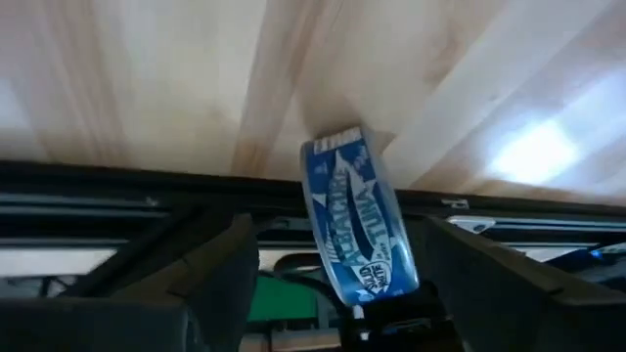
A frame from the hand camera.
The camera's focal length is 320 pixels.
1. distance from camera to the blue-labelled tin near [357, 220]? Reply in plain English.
Measured from the camera, the blue-labelled tin near [357, 220] is 0.136 metres away.
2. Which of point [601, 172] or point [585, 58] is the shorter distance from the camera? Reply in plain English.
Between point [601, 172] and point [585, 58], the lens is nearest to point [585, 58].
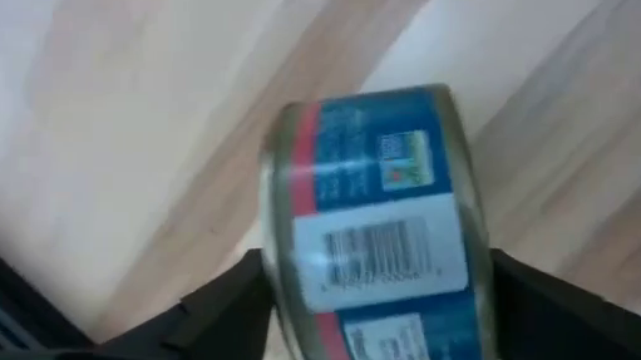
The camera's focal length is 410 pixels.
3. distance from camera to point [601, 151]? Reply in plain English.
Measured from the camera, point [601, 151] is 0.136 metres away.
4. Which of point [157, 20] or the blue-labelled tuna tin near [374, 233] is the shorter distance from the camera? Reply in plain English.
Between point [157, 20] and the blue-labelled tuna tin near [374, 233], the lens is nearest to the blue-labelled tuna tin near [374, 233].
